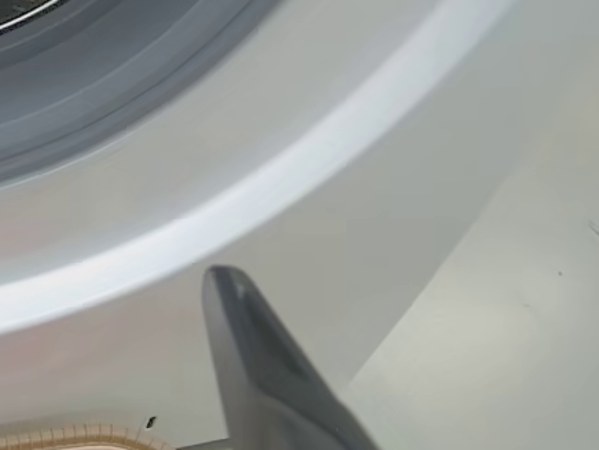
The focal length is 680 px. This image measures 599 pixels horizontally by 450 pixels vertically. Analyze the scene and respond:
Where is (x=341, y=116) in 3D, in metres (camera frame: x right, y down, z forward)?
(0.015, -0.043, 0.282)

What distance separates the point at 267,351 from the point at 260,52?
0.600ft

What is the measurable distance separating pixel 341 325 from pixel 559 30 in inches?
7.60

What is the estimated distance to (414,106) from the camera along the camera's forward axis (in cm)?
27.7

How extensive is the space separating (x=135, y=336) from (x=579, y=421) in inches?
17.52

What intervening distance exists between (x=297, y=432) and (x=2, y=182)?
0.200 meters

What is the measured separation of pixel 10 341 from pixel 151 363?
0.088 metres

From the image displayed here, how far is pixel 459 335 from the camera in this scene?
26.27 inches

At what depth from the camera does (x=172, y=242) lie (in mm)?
290

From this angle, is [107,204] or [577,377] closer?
[107,204]

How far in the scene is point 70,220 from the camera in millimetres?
268

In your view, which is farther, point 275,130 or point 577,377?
point 577,377

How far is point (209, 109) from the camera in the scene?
0.838 feet

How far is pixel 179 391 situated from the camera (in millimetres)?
391

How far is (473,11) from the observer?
26.0 centimetres

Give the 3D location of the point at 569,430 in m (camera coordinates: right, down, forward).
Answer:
(0.204, 0.160, 0.635)

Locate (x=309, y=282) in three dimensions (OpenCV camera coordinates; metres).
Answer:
(0.003, 0.028, 0.354)

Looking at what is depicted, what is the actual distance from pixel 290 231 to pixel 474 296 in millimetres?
432

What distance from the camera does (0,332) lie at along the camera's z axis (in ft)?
0.903

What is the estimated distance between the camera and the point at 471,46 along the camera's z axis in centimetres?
26.5
